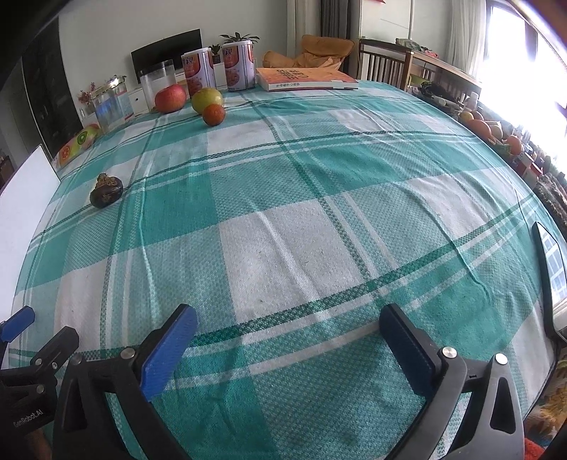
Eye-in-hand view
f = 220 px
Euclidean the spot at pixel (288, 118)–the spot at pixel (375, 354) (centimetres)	28.7
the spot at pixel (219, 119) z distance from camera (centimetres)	25.6
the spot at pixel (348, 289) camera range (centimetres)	12.0
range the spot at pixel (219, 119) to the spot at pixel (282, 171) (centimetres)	15.5
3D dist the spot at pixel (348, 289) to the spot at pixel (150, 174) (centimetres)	22.6
